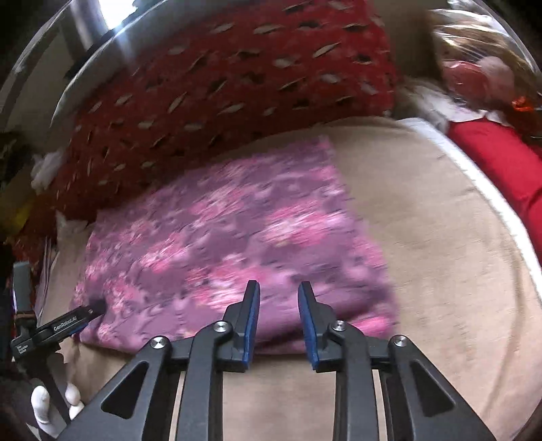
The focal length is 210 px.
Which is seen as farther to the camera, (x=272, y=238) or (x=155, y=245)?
(x=155, y=245)

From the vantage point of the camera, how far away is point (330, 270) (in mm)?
144

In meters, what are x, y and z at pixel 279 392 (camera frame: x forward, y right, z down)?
(0.124, 0.004, 0.124)

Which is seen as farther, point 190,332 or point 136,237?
point 136,237

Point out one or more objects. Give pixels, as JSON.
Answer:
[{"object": "red cushion", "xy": [501, 166]}]

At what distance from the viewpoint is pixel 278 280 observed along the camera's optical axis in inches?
6.01

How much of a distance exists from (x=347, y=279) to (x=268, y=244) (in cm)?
7.4

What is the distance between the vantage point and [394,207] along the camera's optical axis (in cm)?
18.8

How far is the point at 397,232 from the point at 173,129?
42.2 cm

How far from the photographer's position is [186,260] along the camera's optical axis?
18.7 centimetres

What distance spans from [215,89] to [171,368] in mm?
403

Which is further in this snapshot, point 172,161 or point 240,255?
point 172,161

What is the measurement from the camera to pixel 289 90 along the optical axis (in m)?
0.32

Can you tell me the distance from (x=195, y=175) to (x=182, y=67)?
21.9 cm

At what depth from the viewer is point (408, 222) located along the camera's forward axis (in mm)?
173

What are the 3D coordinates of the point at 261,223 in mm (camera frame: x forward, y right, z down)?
(198, -12, -6)

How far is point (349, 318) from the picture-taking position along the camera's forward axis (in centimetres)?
12.2

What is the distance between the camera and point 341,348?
6.7 cm
